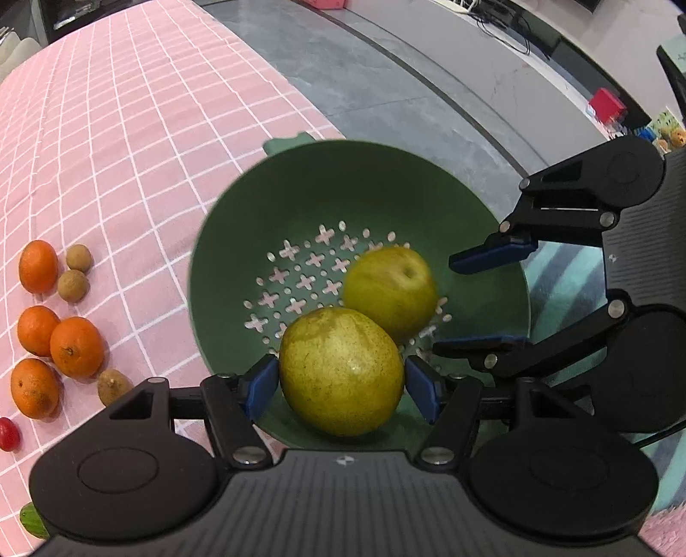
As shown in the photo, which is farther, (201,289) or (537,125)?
(537,125)

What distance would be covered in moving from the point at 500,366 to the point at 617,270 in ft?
0.214

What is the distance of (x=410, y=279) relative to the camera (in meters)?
0.177

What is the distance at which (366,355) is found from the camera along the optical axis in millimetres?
131

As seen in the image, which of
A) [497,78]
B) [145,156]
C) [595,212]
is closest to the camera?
[595,212]

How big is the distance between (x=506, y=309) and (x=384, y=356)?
10.0 centimetres

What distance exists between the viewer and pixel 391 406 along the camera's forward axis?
0.135 m

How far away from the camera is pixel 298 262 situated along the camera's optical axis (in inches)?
9.51

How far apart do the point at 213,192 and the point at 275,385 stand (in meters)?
0.198

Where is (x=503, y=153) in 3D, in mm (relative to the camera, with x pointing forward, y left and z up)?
(1015, -592, 495)

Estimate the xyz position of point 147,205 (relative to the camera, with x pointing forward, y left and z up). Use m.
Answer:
(0.241, 0.178, 0.072)

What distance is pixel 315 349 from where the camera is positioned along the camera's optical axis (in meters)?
0.132

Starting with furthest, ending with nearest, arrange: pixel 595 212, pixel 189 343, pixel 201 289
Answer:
pixel 189 343
pixel 201 289
pixel 595 212

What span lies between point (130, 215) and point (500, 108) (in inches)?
55.86

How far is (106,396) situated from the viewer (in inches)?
6.30

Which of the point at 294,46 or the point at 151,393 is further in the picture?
the point at 294,46

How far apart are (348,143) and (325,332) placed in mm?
130

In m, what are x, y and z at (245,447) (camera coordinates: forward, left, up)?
(0.062, 0.022, -0.036)

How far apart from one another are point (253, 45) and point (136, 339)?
1.440 meters

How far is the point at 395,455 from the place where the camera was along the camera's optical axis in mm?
60

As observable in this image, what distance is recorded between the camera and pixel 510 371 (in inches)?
4.62

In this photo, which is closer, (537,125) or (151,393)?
(151,393)

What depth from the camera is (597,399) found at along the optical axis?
0.078m
